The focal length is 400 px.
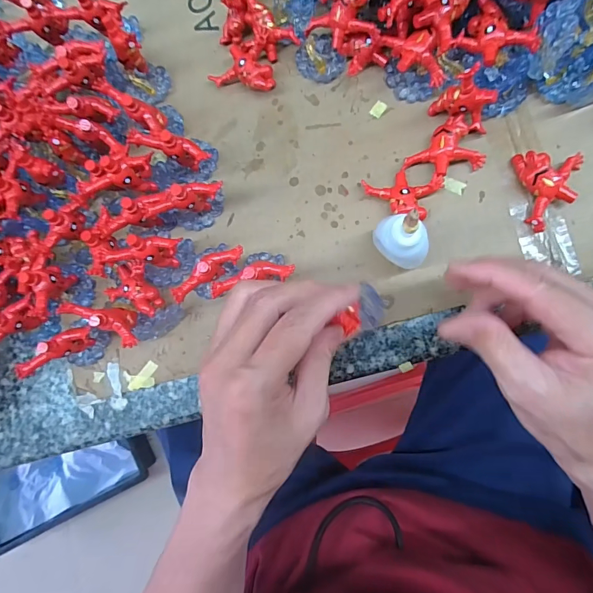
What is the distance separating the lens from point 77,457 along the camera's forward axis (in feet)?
3.266

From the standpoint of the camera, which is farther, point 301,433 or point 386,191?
point 386,191

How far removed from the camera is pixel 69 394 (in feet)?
0.999

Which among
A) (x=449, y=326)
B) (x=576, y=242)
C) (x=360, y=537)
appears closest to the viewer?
(x=449, y=326)

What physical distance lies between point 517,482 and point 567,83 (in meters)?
0.308

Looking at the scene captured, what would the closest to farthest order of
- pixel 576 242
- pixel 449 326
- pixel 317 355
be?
pixel 449 326
pixel 317 355
pixel 576 242

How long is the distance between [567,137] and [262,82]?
0.203 metres

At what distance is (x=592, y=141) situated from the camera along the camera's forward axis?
251mm

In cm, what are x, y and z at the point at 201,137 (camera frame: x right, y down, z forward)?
(-6.9, -11.6, 29.4)

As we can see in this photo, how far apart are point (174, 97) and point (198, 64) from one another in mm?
31

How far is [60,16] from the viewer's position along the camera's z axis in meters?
0.275

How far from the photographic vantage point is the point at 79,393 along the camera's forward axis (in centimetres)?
30.1

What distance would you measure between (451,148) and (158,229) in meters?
0.206

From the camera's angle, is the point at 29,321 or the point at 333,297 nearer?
the point at 333,297

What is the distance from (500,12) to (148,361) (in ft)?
1.043

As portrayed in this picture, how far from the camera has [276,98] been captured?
291 mm

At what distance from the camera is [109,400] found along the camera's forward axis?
29.9cm

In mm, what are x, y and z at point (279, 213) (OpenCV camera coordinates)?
(-12, -58, 285)

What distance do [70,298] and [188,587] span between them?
20.8 cm

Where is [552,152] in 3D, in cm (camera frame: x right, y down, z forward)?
(16.4, -9.2, 25.8)

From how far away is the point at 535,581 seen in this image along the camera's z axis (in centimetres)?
30.2

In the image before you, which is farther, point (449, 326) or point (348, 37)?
point (348, 37)

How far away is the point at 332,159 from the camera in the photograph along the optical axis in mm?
281
